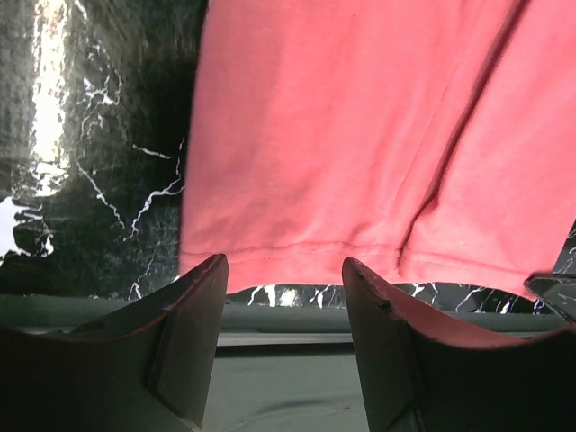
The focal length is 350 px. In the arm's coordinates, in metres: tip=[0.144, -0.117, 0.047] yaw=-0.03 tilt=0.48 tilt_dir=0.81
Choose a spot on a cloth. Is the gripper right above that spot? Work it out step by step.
Cloth: at (394, 135)
Spot straight below the gripper: (262, 224)
Gap right in the picture ≈ 0.072 m
Gap up in the picture ≈ 0.040 m
Picture right, in the arm's axes = (cos(yaw), sin(yaw)) = (cos(-0.03), sin(-0.03)) = (1.000, -0.030)
Picture up, in the arm's axes = (-sin(yaw), cos(yaw)) = (0.030, 1.000)
Move = gap right × picture right + gap up × picture up = 0.072 × (1.000, -0.030) + 0.040 × (0.030, 1.000) = (0.073, 0.038) m
Target = tip + move = (0.144, -0.117) + (0.073, 0.038) = (0.217, -0.079) m
Distance to move = √(0.073² + 0.038²) = 0.082 m
Lined up (within 0.02 m)? 0.082 ≥ 0.02, so no
